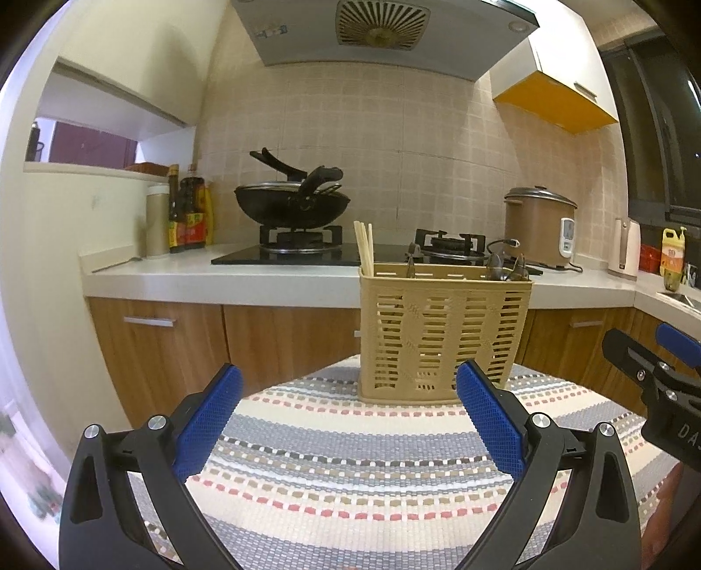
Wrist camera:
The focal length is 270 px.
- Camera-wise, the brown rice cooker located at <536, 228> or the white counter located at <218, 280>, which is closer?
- The white counter
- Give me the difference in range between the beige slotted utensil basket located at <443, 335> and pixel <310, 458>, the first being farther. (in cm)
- 4.7 centimeters
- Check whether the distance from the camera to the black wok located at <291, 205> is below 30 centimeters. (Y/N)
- N
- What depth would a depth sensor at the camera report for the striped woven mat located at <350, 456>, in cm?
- 21.1 centimeters
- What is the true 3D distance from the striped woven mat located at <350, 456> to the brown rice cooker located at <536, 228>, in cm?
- 81.2 centimeters
